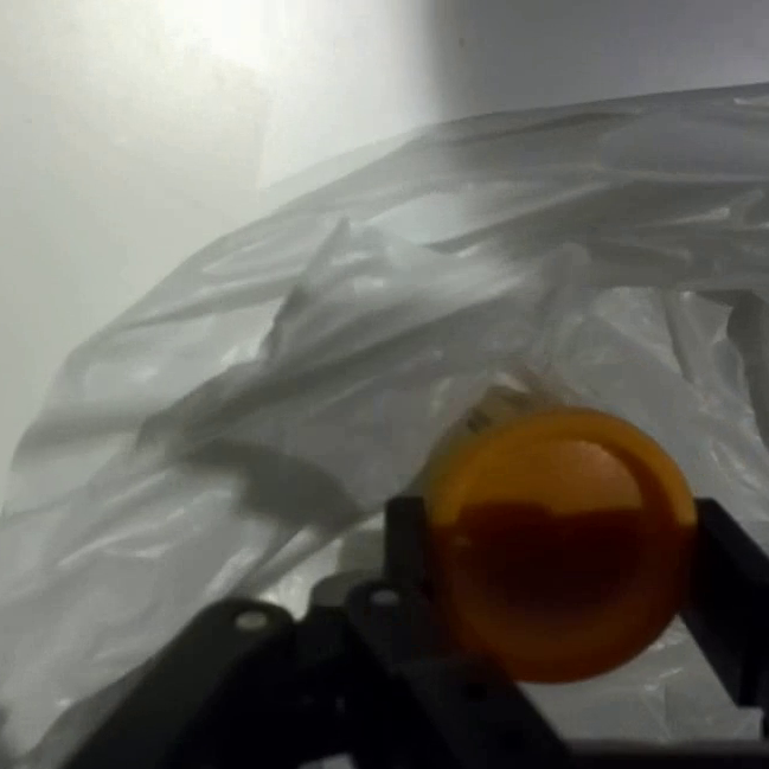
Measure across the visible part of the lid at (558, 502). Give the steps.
Physical size ≈ 5.1 cm
Endpoints: (546, 407), (582, 679)
Size in pixels = √((582 - 546)² + (679 - 407)²) = 274 px
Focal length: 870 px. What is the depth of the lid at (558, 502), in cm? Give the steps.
Depth = focal length × physical size / size in pixels = 870 × 5.1 / 274 = 16.2 cm
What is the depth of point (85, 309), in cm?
20.4
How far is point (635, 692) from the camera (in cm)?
22.6
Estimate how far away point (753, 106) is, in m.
0.191
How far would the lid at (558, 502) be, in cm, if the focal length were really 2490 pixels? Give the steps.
Depth = focal length × physical size / size in pixels = 2490 × 5.1 / 274 = 46.3 cm
